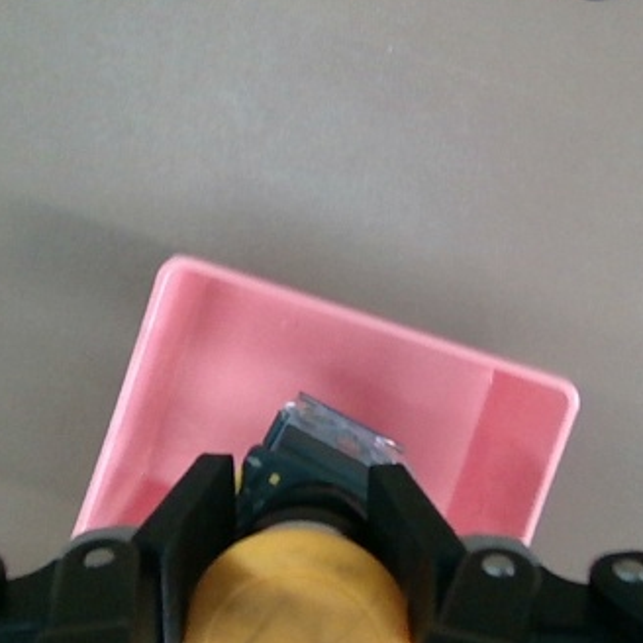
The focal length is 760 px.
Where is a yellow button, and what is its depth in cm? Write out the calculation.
Pixel: (298, 612)
Edge pixels: (191, 609), (404, 609)
Span in the image = 404 − 191 = 213 px
Physical span ≈ 3.6 cm
Depth = focal length × physical span / span in the image = 760 × 3.6 / 213 = 12.8 cm
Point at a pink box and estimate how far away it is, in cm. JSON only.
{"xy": [232, 344], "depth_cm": 31.0}
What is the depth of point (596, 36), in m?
0.320
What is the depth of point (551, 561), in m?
0.327
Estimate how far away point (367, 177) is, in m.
0.314
